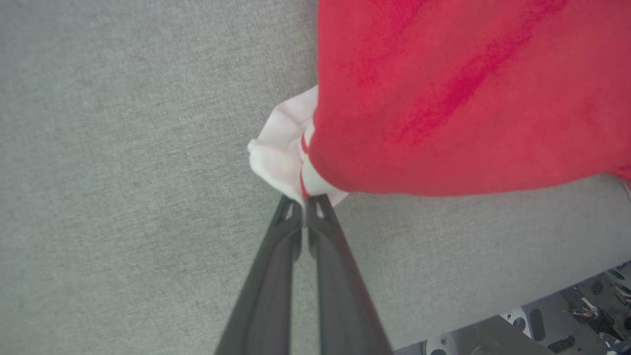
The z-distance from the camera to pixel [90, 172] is 14 cm.
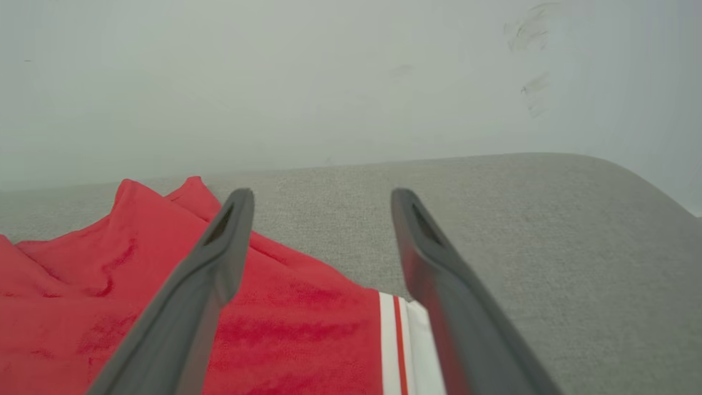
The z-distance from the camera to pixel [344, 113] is 60 cm.
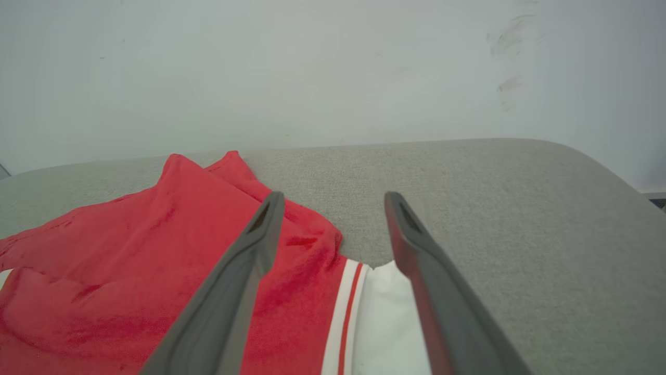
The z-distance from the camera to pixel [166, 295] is 19 cm.
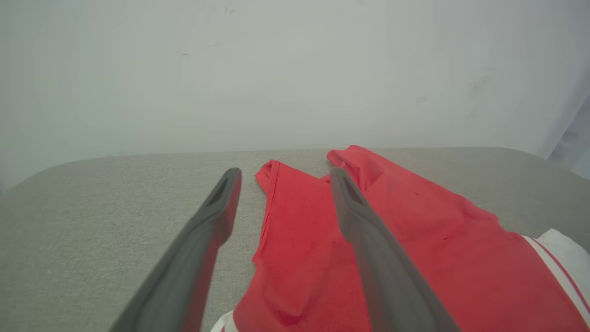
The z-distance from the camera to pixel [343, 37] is 55 cm.
